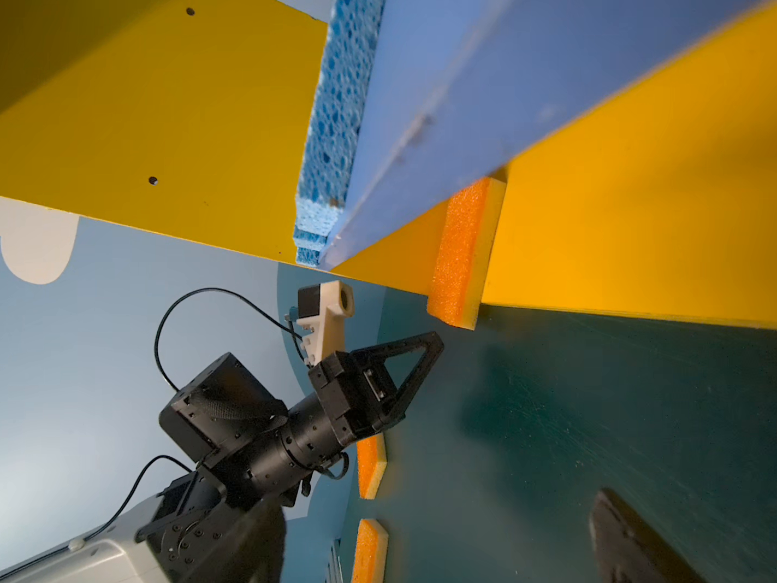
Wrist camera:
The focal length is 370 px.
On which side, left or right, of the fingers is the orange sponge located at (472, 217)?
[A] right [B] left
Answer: A
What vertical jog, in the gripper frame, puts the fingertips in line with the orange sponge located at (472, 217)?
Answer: 1.0 centimetres up
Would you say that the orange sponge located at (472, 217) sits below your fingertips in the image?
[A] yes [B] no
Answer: B
